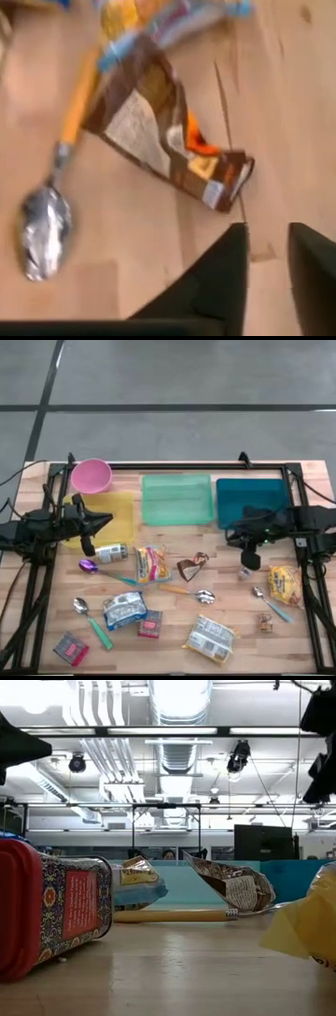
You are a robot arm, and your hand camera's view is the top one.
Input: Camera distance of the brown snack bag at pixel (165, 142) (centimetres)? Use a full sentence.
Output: The distance from the camera to the brown snack bag at pixel (165, 142) is 23.6 centimetres.
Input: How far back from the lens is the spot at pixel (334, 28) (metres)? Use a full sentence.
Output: Seen from the camera, the spot at pixel (334, 28) lies at a depth of 0.291 metres.
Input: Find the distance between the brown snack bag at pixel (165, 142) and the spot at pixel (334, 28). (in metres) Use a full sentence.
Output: The segment joining the brown snack bag at pixel (165, 142) and the spot at pixel (334, 28) has a length of 0.179 metres.
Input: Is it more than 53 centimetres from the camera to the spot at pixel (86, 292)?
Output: no
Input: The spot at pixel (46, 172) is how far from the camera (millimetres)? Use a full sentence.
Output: In this image, the depth of the spot at pixel (46, 172) is roughly 302 millimetres.
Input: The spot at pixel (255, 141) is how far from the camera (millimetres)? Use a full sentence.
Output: Seen from the camera, the spot at pixel (255, 141) lies at a depth of 269 millimetres.
